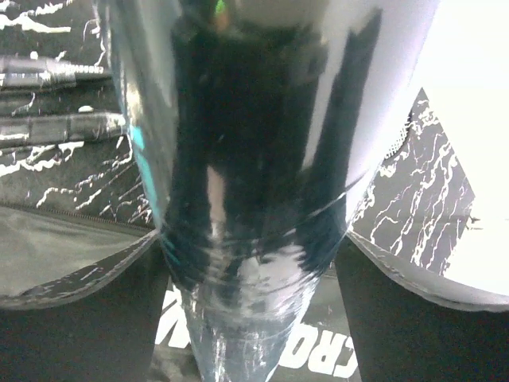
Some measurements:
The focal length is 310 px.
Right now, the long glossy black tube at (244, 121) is 0.09 meters from the gripper tips.
